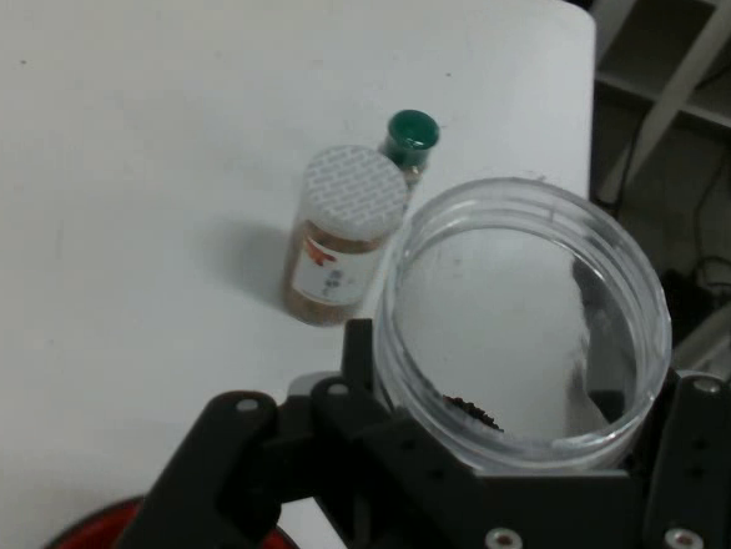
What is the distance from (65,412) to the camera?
45.4 cm

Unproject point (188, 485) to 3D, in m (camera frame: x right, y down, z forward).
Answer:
(-0.027, 0.032, 0.114)

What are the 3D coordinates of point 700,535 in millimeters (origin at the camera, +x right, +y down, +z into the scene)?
(43, 34, 99)

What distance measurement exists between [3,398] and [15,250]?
0.108m

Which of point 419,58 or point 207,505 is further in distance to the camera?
point 419,58

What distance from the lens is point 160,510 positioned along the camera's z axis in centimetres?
10.8

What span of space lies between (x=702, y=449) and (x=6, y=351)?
0.443 metres

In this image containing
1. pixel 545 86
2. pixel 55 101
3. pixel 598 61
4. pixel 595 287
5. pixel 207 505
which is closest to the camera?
pixel 207 505

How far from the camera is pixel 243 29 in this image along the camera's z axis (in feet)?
2.233

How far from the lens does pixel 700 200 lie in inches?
56.68

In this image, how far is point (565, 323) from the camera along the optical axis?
203 millimetres

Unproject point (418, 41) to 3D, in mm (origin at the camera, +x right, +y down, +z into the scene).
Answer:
(51, -223, 723)

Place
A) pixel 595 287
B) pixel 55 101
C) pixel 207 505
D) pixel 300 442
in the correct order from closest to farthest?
pixel 207 505
pixel 300 442
pixel 595 287
pixel 55 101

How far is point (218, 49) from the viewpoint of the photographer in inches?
25.95

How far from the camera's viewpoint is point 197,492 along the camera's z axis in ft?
0.370

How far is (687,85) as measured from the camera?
1.190 m

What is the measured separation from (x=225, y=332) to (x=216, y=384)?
0.039 m

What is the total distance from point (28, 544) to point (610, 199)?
1.200 meters

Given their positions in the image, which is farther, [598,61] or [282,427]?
[598,61]

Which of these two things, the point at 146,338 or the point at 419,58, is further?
the point at 419,58

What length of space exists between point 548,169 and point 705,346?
18.32 inches

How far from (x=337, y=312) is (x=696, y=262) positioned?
3.405 ft

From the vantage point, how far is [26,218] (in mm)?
524
